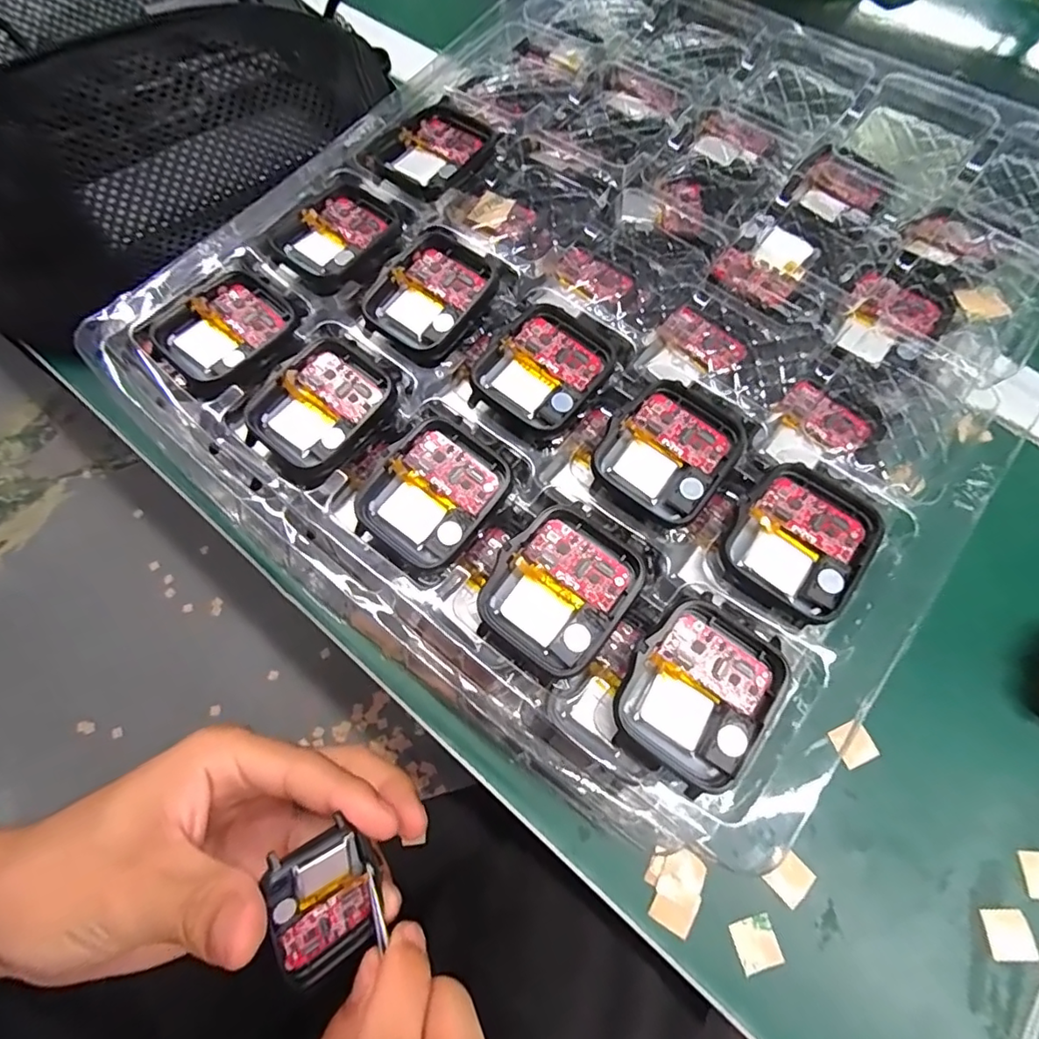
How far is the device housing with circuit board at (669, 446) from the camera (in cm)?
17.5
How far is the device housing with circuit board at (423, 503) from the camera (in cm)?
17.1
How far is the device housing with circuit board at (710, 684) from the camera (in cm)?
14.8
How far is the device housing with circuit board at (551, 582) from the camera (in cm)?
15.7
